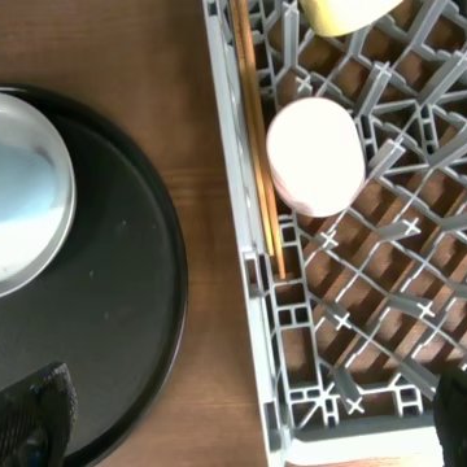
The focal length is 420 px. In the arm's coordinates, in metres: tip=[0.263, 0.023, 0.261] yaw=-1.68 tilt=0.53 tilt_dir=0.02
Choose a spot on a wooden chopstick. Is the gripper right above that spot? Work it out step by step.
Wooden chopstick: at (253, 116)
Spot straight below the gripper: (275, 303)
Gap right in the image ≈ -0.018 m
Gap up in the image ≈ 0.156 m
Image right, in the arm's axes = (cos(yaw), sin(yaw)) = (cos(-1.68), sin(-1.68)) = (-0.109, -0.994)
Image up, in the arm's axes = (-sin(yaw), cos(yaw)) = (0.994, -0.109)
Move = gap right · image right + gap up · image up = -0.018 · (-0.109, -0.994) + 0.156 · (0.994, -0.109) = (0.157, 0.001) m
Target = tip + move = (0.263, 0.023) + (0.157, 0.001) = (0.420, 0.024) m
Distance to move = √(0.157² + 0.001²) = 0.157 m
Lined up (within 0.02 m)? 0.157 ≥ 0.02, so no
